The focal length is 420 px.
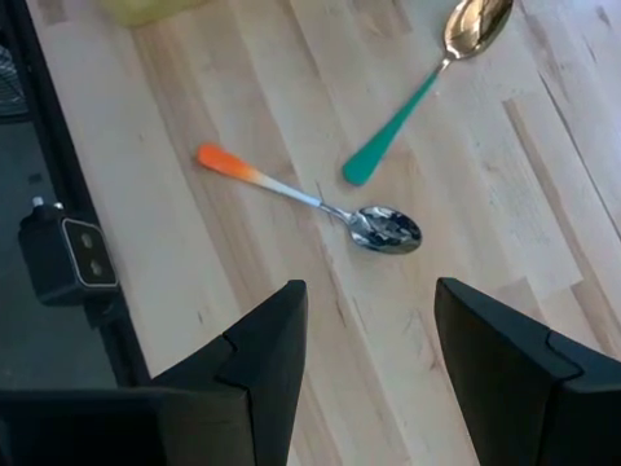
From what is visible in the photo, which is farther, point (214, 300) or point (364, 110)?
point (364, 110)

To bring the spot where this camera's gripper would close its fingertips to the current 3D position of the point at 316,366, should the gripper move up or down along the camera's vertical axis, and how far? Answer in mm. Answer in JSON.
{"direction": "down", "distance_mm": 74}

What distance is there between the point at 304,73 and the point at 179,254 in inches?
6.51

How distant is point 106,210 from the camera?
302 millimetres

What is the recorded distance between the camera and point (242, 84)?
0.323 metres

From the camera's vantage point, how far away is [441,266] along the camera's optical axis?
0.307 m

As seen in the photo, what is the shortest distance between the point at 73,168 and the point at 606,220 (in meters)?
0.403

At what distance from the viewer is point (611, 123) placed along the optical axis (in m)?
0.334

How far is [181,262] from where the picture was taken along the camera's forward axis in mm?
299

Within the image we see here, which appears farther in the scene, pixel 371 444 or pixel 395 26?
pixel 395 26

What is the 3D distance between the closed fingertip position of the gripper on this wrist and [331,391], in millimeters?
203

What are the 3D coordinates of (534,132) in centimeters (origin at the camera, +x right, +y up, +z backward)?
(18.2, 8.1, -32.9)

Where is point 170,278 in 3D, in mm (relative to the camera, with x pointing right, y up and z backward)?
(-96, -31, -297)

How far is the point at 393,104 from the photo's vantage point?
327 mm

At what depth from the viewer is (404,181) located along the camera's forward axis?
0.317m

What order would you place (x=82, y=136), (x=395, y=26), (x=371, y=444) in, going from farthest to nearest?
(x=395, y=26), (x=82, y=136), (x=371, y=444)

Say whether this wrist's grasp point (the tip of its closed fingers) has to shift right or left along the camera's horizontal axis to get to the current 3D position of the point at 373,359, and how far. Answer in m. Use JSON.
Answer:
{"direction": "right", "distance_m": 0.026}

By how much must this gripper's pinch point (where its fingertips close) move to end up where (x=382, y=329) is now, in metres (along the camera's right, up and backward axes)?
(0.033, -0.050, -0.190)

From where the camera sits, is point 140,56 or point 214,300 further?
point 140,56

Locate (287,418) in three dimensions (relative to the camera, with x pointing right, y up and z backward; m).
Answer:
(-0.004, -0.037, -0.084)

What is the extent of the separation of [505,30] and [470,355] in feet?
1.151

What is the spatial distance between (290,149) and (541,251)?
0.207 m

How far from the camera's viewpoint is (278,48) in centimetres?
33.0

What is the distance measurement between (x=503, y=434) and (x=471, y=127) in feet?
0.974

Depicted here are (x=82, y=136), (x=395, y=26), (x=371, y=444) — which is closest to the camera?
(x=371, y=444)

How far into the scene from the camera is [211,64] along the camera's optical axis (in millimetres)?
325

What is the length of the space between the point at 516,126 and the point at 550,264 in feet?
0.372
